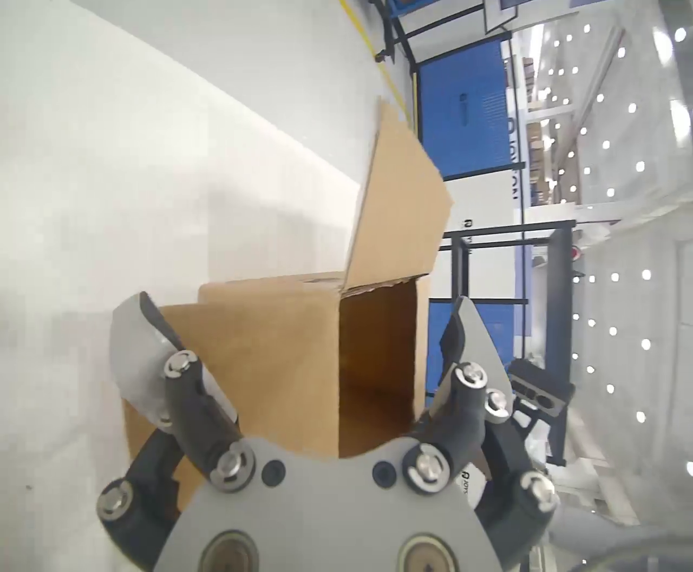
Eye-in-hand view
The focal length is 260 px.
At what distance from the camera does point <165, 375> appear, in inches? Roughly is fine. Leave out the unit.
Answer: 3
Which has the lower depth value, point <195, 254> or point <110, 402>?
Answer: point <110, 402>
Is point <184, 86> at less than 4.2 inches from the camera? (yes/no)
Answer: No
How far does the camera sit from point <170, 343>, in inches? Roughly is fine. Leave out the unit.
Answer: 3
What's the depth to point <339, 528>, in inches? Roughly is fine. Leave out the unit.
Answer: 2
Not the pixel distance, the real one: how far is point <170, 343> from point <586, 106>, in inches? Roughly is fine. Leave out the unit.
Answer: 212
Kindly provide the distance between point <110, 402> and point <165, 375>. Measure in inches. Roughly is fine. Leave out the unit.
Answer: 7
